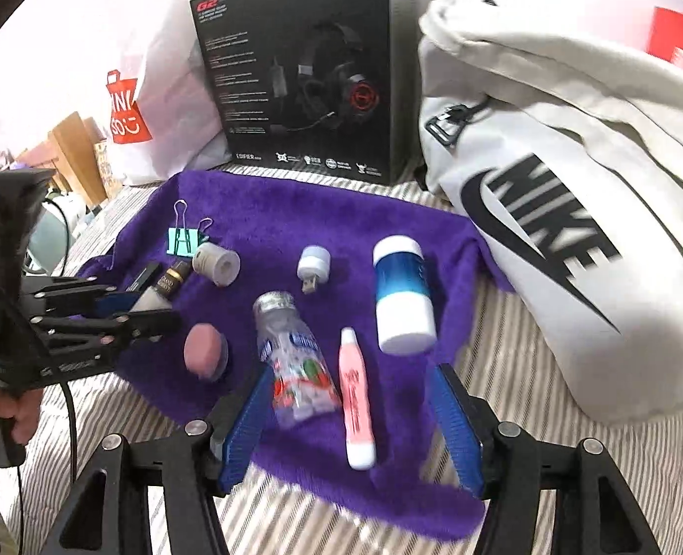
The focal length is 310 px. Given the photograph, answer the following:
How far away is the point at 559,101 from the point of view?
0.138 metres

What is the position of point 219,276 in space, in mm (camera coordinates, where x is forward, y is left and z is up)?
(229, 97, 1)

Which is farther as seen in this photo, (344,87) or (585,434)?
(344,87)

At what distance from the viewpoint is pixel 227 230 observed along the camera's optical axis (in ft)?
0.933

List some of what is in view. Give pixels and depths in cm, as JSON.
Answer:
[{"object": "blue-white bottle", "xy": [404, 295], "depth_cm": 18.0}, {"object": "candy bottle", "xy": [297, 364], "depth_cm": 16.0}, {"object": "small USB light", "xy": [312, 265], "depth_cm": 21.9}, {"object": "pink tube", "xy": [357, 399], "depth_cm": 16.7}]

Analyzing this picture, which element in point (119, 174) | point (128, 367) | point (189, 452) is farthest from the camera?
point (119, 174)

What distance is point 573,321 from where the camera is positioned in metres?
0.139

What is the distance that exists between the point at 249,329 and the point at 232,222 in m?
0.125

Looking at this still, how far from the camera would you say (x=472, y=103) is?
0.195 metres

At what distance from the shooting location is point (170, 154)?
0.319m

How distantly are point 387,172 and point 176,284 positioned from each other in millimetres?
228

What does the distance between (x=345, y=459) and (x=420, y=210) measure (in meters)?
0.183

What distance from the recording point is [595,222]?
116 mm

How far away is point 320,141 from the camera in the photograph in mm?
294

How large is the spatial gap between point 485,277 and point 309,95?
22.9cm

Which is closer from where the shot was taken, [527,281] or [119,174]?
[527,281]

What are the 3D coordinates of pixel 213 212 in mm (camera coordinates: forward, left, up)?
(299, 136, 70)

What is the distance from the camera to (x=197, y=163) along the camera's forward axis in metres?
0.348
